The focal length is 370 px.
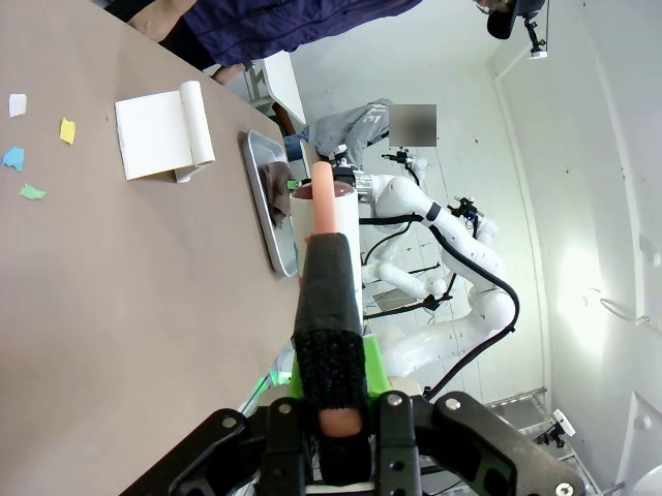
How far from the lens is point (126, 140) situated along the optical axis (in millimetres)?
381

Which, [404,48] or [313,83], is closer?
[404,48]

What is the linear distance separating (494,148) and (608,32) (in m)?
2.159

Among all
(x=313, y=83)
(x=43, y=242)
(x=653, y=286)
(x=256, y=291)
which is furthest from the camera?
(x=313, y=83)

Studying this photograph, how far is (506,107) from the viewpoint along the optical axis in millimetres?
3456

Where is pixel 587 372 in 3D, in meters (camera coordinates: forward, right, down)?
(2.808, 2.282, 0.965)

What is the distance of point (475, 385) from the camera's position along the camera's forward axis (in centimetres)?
405.4

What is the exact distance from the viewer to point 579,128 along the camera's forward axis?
7.281 ft

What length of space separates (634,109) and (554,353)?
2795 mm

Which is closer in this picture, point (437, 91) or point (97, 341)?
point (97, 341)

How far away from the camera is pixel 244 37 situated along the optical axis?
681mm

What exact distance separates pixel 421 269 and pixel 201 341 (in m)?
3.732

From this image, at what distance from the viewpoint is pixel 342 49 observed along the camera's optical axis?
10.258 feet

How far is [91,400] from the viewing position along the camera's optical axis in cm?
27.0

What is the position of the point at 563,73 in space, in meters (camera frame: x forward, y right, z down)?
(2.180, 1.687, -1.452)

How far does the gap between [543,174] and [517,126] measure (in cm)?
62.4

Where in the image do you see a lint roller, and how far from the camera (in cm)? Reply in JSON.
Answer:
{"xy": [328, 290], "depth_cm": 11.0}

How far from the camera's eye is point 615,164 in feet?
6.250
